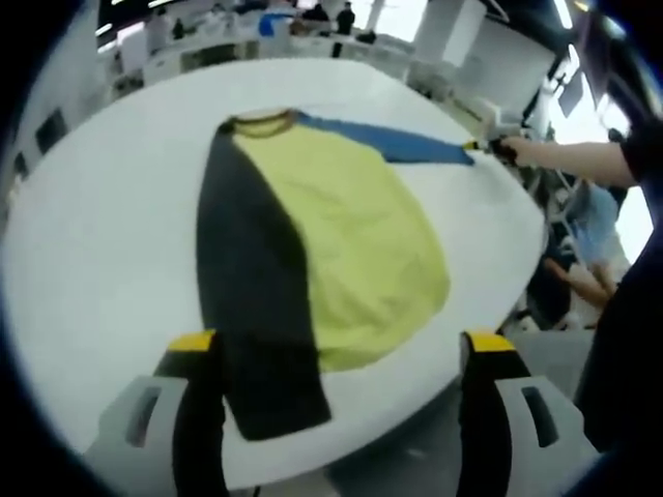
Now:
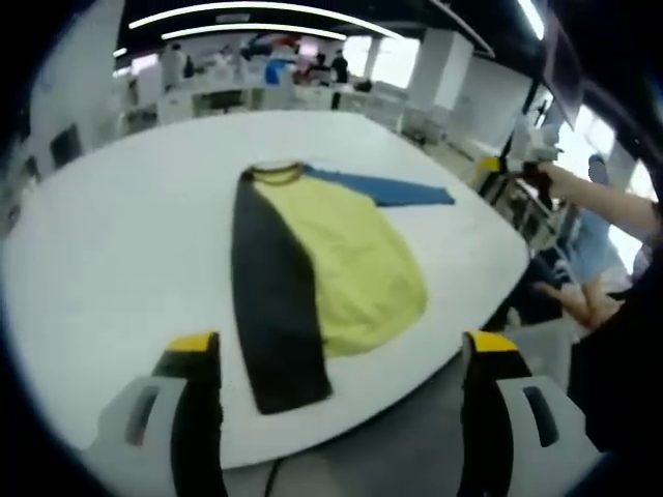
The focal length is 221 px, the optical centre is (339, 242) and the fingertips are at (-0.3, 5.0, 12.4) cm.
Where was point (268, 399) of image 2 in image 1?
[253, 424]
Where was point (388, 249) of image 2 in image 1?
[401, 216]
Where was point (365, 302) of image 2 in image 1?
[370, 296]
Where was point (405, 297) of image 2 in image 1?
[420, 285]
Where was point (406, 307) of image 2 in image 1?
[421, 298]
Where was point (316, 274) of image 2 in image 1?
[308, 256]
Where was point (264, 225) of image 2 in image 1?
[243, 188]
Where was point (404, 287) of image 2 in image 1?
[419, 270]
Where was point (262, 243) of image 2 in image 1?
[240, 213]
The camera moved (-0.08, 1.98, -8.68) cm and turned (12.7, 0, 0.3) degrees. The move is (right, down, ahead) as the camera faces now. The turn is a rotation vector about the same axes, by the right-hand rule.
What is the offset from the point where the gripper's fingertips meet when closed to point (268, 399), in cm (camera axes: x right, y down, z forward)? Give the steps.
Match in image 1: (253, 424)
Lens distortion: too large to triangulate
Depth by eye: about 18.3 cm
Right of the camera: about -7.7 cm
Down from the camera: about 16.9 cm
Offset = (right, down, depth) - fingertips = (-7.7, 16.9, 18.3) - (-0.3, 5.0, 12.4) = (-7.4, 11.9, 5.9) cm
Between the fingers? no
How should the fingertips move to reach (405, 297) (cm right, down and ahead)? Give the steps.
Match in image 1: (420, 285)
Lens distortion: small
With the camera's turn undone = (420, 285) rotated by (-12.7, 0, -0.3) degrees = (426, 339)
Shift in y = 339 - 297 = 42 px
Pixels from centre = 339 - 242 = 97 px
Depth = (focal length * move down - pixels from centre * move ahead) / shift = (221 * 1.98 - 97 * (-8.68)) / 42 = (437.58 - (-841.96)) / 42 = 1279.54 / 42 = 30.5 cm
Right of the camera: about 9.6 cm
Down from the camera: about 8.0 cm
Offset = (right, down, depth) - fingertips = (9.6, 8.0, 30.5) - (-0.3, 5.0, 12.4) = (9.9, 3.0, 18.1) cm
Between the fingers? no
